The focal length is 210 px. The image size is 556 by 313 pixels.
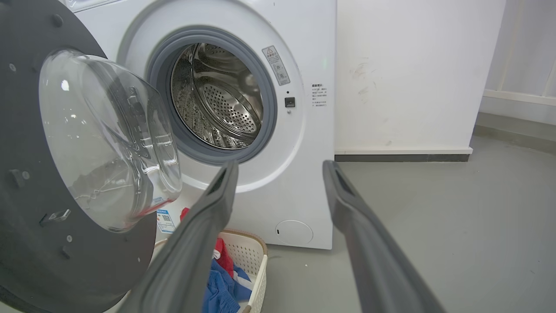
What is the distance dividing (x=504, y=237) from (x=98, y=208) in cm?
102.9

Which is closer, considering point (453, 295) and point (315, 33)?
point (315, 33)

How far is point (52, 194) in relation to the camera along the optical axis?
204 mm

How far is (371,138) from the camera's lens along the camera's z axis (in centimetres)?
106.7

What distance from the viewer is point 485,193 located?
0.821 m

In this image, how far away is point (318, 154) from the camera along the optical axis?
0.505 metres

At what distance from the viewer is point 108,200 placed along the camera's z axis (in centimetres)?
26.6

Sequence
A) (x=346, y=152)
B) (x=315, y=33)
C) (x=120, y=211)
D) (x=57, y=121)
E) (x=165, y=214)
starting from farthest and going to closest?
(x=346, y=152) > (x=165, y=214) > (x=315, y=33) > (x=120, y=211) > (x=57, y=121)

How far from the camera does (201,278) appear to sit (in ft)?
0.229

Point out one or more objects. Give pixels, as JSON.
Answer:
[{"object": "domed glass bowl", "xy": [109, 139]}]

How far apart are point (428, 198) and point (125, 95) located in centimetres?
101.7

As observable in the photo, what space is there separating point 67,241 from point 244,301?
18.71 inches

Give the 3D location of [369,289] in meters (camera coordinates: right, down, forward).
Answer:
(0.028, 0.040, 0.063)

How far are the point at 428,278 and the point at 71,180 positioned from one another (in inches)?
30.28

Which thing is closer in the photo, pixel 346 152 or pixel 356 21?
pixel 356 21

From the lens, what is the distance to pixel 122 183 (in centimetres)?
28.4

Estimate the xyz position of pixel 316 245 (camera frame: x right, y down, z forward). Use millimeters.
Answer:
(125, 276, 659)

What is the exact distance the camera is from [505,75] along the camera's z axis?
3.568 ft
